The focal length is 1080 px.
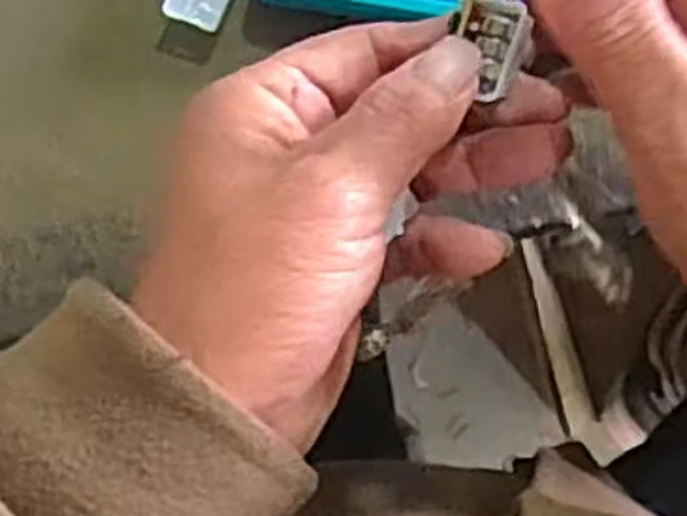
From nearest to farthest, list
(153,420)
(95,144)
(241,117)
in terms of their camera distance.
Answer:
1. (153,420)
2. (241,117)
3. (95,144)

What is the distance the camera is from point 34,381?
0.239 metres

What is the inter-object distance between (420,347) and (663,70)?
0.801 m

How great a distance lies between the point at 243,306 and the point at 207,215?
0.024 meters

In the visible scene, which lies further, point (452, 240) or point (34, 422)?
point (452, 240)

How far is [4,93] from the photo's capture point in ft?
1.178

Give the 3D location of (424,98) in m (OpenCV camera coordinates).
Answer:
(0.019, -0.038, 0.262)

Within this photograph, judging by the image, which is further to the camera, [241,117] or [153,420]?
[241,117]

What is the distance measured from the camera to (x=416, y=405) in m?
1.020

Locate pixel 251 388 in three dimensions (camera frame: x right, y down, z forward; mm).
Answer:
(-20, 29, 238)

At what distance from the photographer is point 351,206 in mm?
245

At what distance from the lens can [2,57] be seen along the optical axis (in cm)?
36.1

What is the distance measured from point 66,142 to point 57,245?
1.40 inches

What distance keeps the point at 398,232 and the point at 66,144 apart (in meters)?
0.135

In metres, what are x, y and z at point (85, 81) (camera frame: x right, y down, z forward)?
(-0.088, -0.060, 0.360)

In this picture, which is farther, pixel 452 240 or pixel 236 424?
pixel 452 240

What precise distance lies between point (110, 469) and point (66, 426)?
0.045ft

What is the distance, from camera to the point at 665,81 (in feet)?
0.772

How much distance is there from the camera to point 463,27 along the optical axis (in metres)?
0.278

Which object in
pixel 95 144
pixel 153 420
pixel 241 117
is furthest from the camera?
pixel 95 144

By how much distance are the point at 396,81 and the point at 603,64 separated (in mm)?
51

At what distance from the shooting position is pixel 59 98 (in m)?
0.359

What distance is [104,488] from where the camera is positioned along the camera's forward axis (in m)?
0.229
